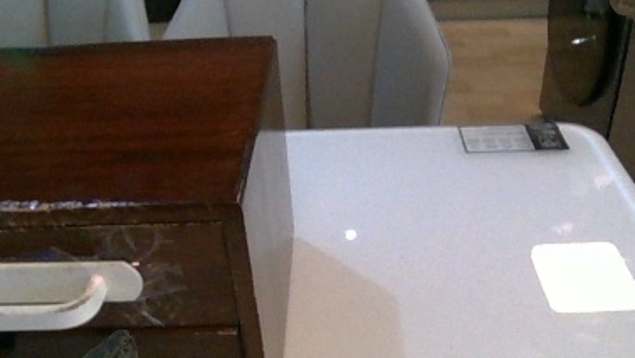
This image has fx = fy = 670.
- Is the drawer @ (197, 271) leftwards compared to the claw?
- yep
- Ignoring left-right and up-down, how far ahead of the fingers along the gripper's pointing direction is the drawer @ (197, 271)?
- 245 mm
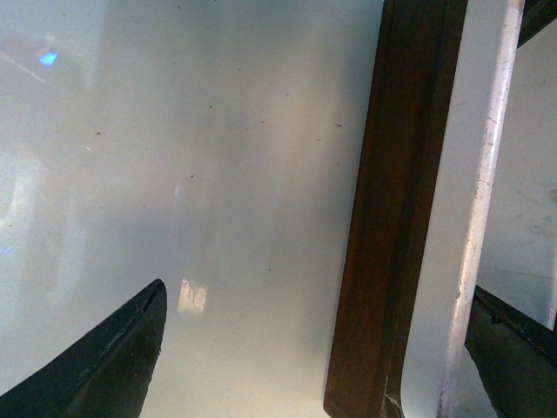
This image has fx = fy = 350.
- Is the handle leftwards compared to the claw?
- nope
